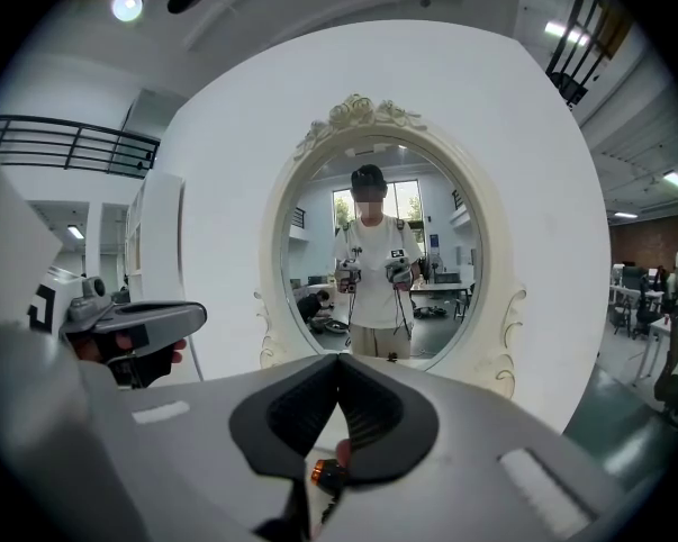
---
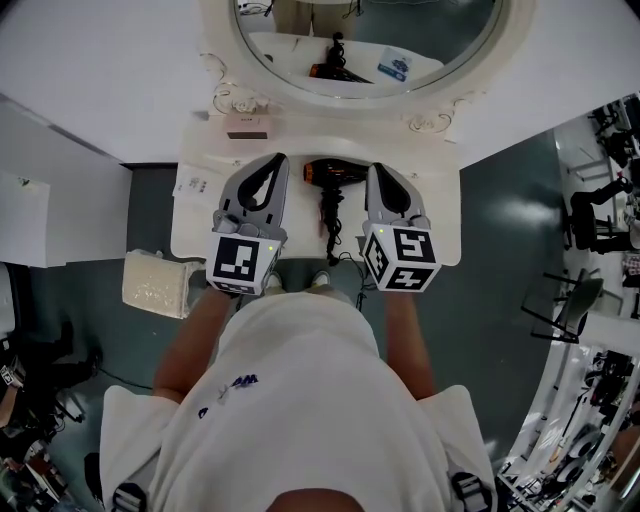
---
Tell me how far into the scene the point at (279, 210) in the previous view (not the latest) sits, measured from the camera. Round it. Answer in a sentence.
The range from the camera to the point at (279, 210) in the previous view (not the latest) is 39 cm.
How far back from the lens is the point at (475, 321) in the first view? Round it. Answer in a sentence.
By my estimate, the point at (475, 321) in the first view is 26 cm from the camera.
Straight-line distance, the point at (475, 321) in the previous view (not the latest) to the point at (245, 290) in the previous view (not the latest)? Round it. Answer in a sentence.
A string stretched from the point at (475, 321) in the previous view (not the latest) to the point at (245, 290) in the previous view (not the latest) would measure 59 cm.
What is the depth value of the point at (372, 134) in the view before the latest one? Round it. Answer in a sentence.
From the lens, the point at (372, 134) in the view before the latest one is about 31 cm away.
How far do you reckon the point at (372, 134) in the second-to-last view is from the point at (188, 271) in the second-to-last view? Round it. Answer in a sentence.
The Euclidean distance from the point at (372, 134) in the second-to-last view to the point at (188, 271) in the second-to-last view measures 115 cm.
